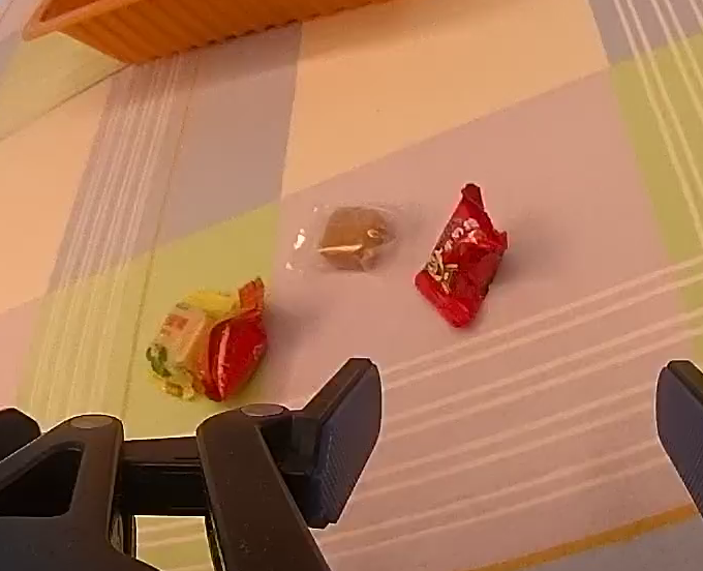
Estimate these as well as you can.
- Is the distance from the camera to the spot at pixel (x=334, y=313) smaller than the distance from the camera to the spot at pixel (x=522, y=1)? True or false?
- True
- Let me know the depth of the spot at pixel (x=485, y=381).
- 23.4 cm
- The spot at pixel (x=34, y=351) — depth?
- 36.4 cm
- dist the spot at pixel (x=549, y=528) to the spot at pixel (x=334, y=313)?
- 11.4 cm
